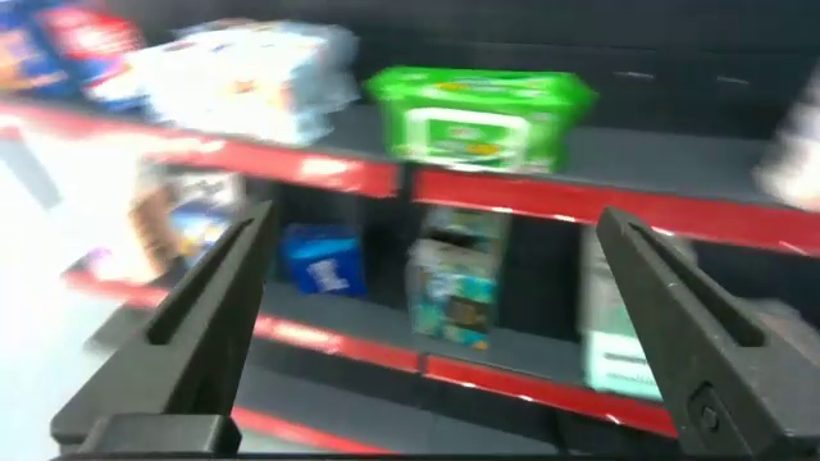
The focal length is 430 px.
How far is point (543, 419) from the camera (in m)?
1.02
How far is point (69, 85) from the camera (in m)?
0.72
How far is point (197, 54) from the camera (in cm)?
51.5
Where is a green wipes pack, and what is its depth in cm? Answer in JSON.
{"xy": [470, 119], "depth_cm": 43.5}
